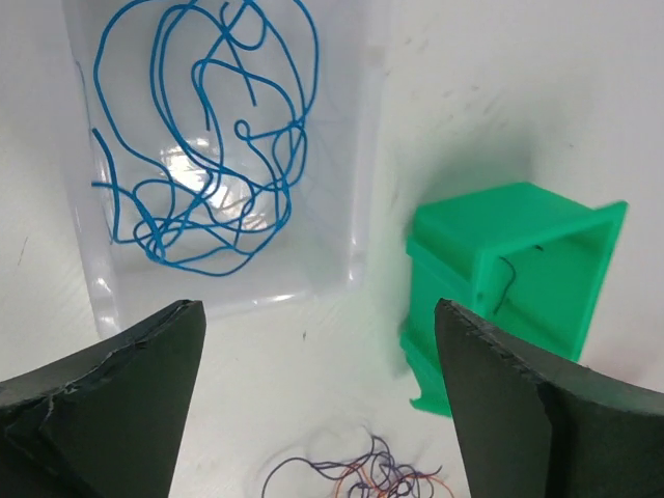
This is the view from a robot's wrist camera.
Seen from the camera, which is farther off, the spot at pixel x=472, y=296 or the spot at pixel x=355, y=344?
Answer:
The spot at pixel x=355, y=344.
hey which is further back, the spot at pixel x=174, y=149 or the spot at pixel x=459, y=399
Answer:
The spot at pixel x=174, y=149.
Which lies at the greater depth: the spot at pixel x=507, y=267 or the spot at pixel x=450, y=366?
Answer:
The spot at pixel x=507, y=267.
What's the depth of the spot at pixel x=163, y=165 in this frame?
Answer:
23.0 cm.
